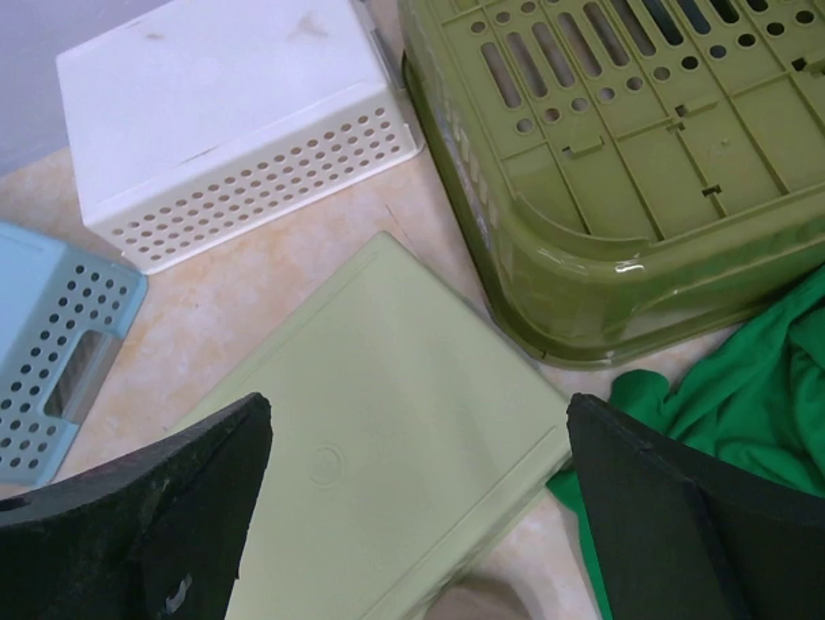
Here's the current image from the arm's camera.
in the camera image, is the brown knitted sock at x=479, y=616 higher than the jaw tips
no

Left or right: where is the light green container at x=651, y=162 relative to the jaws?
right

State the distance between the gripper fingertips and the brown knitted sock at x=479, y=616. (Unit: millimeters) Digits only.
275

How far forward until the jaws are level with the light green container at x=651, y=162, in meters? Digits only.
0.161

